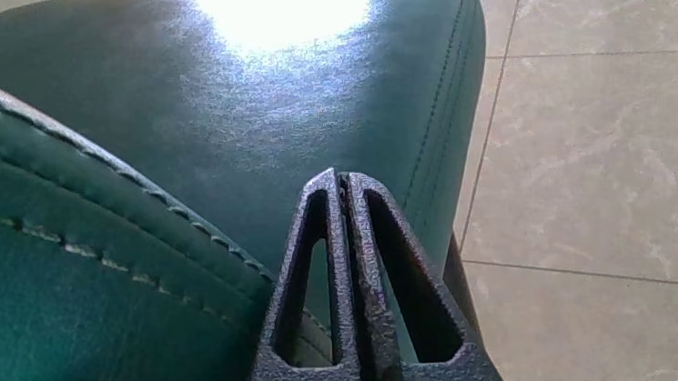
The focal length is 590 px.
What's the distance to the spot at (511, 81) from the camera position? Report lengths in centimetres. 128.7 centimetres
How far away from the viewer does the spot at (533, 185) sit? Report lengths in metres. 1.046 metres
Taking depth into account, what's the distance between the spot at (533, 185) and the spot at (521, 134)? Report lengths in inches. 5.8 inches
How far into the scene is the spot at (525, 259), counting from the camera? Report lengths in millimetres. 932 millimetres
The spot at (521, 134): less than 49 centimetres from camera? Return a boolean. false
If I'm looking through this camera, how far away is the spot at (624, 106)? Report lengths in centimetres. 115.2 centimetres
